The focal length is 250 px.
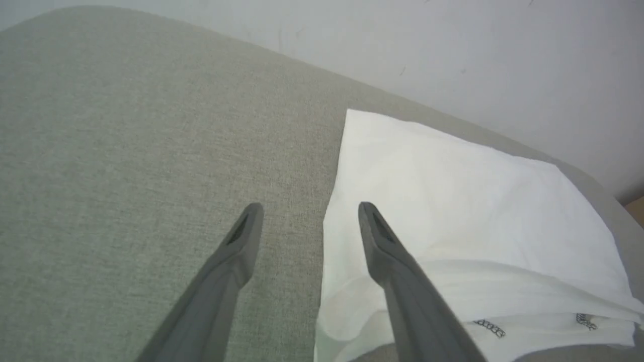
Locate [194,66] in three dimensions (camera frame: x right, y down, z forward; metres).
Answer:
(-0.131, -0.116, 0.258)

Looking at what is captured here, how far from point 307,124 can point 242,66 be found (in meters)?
0.12

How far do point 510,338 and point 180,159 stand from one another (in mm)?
258

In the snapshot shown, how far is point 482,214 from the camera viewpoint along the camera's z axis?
20.4 centimetres

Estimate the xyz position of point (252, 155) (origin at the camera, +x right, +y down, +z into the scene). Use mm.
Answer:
(-53, -16, 195)

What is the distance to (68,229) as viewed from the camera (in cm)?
12.9

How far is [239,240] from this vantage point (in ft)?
0.28

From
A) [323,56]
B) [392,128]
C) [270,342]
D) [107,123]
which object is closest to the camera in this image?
[270,342]

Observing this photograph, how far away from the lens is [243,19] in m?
0.47

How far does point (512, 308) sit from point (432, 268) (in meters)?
0.07

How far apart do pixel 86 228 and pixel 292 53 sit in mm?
477

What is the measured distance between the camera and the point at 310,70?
1.125ft

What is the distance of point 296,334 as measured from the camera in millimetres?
133

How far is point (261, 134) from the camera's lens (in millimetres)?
214

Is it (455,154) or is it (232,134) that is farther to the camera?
(455,154)

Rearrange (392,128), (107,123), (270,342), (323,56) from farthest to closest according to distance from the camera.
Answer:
(323,56) → (392,128) → (107,123) → (270,342)

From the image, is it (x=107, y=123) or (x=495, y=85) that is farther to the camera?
(x=495, y=85)

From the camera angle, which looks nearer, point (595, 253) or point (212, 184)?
point (212, 184)

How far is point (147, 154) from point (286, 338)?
0.15 metres

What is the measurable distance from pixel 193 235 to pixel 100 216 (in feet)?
0.17

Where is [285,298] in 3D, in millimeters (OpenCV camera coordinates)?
(-20, 70, 141)

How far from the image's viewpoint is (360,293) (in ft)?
0.45

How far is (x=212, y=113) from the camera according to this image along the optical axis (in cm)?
21.4
